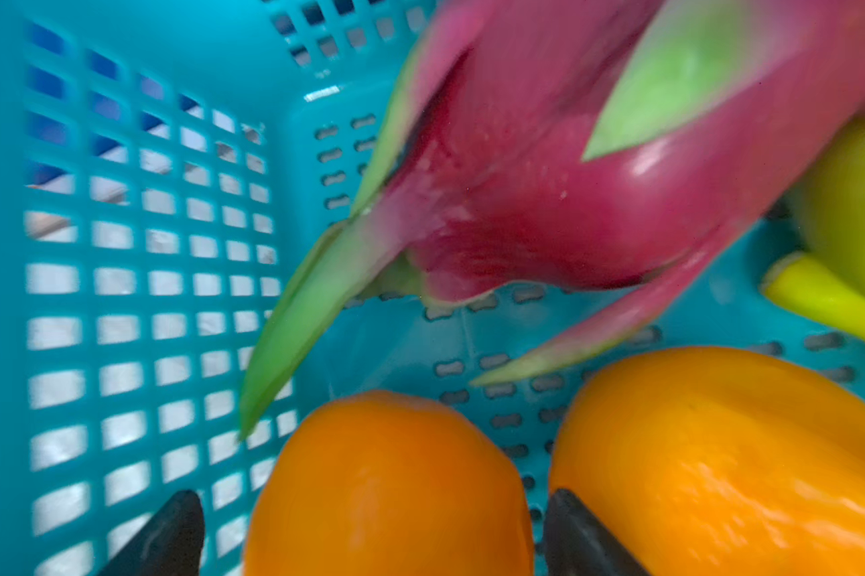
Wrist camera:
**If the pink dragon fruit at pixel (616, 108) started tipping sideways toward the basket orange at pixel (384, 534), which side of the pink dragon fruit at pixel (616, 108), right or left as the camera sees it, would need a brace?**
Left.

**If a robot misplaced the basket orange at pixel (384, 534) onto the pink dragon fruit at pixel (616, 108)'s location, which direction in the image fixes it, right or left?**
Left.

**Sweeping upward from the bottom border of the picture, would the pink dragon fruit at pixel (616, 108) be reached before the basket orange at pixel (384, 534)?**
No.

